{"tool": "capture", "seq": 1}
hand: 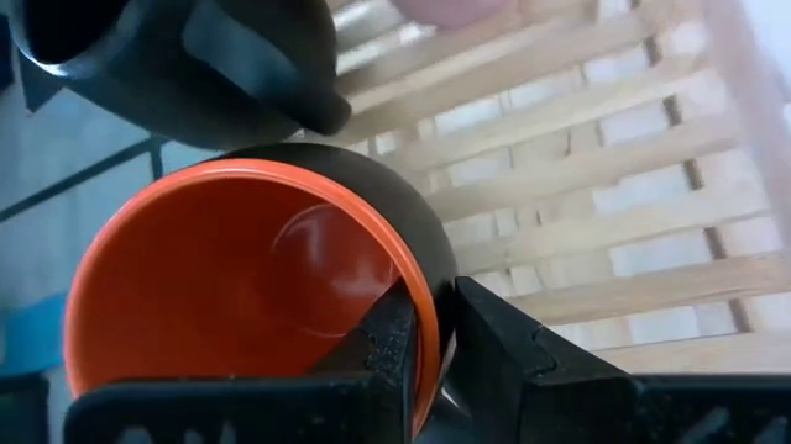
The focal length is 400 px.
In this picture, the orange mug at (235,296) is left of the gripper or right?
Left.
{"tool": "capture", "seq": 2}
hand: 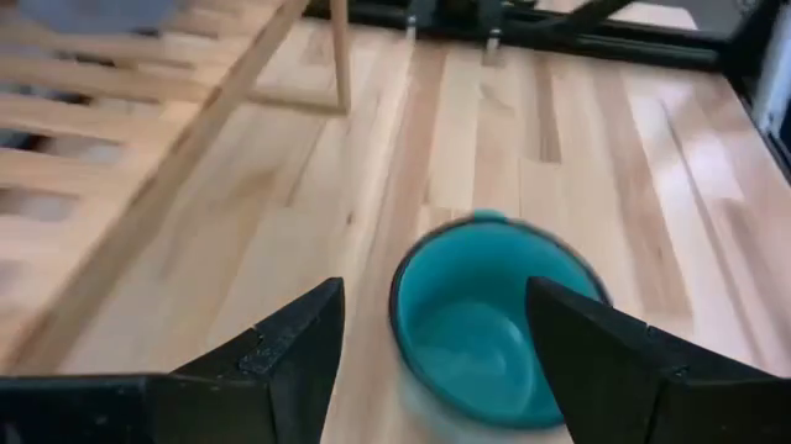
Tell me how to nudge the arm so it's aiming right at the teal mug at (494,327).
58mm right and 110mm down.
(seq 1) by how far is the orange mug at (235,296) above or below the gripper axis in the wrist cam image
14mm down.
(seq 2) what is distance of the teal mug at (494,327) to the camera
Approximately 286mm.
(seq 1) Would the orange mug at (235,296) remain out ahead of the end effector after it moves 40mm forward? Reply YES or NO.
NO.
